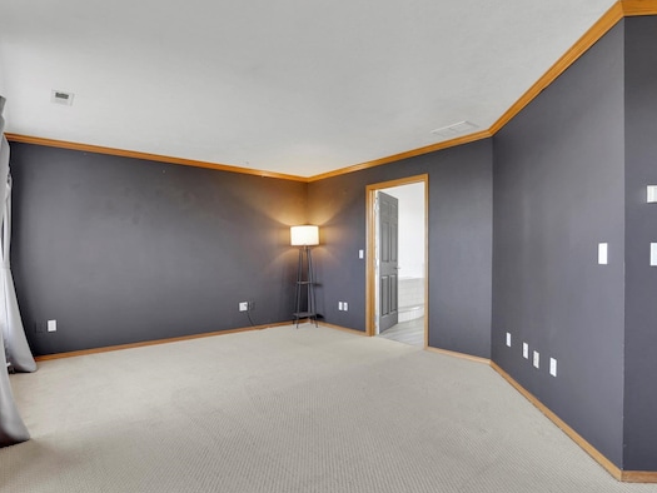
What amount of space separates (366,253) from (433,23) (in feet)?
11.4

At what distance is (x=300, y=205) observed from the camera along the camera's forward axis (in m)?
6.18

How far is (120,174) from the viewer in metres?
4.54

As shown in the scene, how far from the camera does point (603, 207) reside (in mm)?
2113

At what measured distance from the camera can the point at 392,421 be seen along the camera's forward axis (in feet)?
8.51

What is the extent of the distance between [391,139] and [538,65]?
5.76 feet

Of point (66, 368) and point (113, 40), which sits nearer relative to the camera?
point (113, 40)

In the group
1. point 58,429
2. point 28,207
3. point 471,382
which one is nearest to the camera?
point 58,429

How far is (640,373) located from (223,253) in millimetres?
4611

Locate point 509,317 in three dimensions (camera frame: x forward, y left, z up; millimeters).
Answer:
(3393, -1628, -633)

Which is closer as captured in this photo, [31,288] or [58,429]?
[58,429]

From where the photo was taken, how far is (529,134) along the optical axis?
3.00 metres

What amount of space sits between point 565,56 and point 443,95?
838mm

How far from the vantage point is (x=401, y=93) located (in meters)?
2.93

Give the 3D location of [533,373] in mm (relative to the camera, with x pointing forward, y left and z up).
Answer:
(2907, -1576, -975)

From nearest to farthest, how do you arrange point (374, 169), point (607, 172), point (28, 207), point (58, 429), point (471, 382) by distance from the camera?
1. point (607, 172)
2. point (58, 429)
3. point (471, 382)
4. point (28, 207)
5. point (374, 169)

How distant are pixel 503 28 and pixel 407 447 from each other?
2.46 meters

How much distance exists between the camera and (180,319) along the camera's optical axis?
16.2ft

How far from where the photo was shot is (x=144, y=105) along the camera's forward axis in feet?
10.4

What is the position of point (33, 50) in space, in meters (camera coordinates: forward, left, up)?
(2.32, 1.81, 1.20)

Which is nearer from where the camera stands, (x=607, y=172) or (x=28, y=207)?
(x=607, y=172)

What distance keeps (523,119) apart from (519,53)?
2.79 feet

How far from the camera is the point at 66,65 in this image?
2.50 metres
